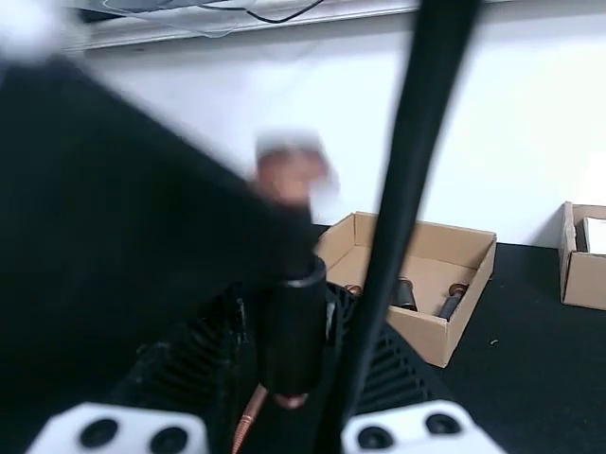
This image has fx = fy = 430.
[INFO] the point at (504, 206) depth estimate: 45.7 cm
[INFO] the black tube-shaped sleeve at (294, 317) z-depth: 11.1 cm
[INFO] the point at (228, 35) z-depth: 51.1 cm
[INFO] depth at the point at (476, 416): 26.4 cm
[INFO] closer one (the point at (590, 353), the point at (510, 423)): The point at (510, 423)
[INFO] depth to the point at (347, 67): 47.0 cm
